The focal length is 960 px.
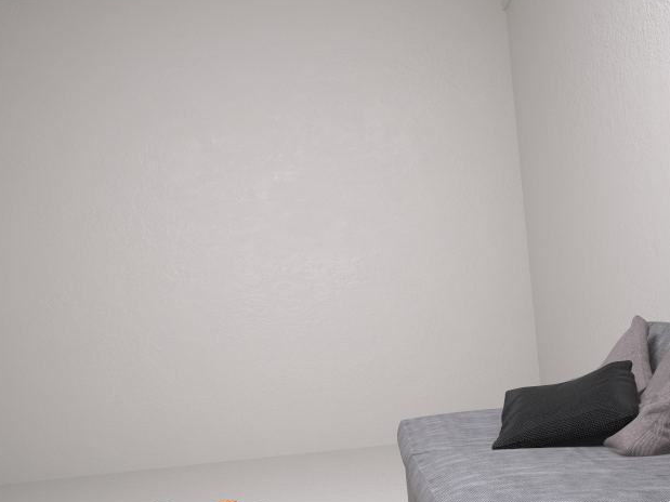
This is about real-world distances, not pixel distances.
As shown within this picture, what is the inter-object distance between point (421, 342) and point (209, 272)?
1.51 meters

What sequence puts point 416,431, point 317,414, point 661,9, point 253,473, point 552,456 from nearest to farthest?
point 552,456 < point 416,431 < point 661,9 < point 253,473 < point 317,414

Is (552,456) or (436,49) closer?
(552,456)

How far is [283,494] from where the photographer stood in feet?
16.2

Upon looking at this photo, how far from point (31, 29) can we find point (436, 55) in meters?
2.72

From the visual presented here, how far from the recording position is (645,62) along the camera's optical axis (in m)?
3.85

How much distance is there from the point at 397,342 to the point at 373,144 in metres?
1.37

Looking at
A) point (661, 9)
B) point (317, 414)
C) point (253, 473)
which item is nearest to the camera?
point (661, 9)

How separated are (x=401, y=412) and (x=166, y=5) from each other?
3185mm

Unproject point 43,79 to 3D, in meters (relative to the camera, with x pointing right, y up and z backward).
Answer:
(-1.93, 1.14, -6.68)

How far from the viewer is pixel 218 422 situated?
6497mm

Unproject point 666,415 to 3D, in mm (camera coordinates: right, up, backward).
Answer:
(840, -418, -2357)

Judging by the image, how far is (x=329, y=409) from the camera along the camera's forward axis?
6.50 m

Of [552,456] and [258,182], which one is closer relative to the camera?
[552,456]

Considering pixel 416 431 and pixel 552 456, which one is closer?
pixel 552 456

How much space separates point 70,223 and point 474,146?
9.10 ft

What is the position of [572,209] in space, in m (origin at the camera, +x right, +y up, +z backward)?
(1.31, 0.23, -5.24)

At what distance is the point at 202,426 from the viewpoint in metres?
6.49

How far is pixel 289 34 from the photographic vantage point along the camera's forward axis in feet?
21.9

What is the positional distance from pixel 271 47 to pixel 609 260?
3.10 m

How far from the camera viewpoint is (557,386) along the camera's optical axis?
9.11 feet

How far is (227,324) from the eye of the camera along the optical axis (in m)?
6.54

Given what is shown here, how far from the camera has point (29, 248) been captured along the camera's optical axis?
6.59 meters
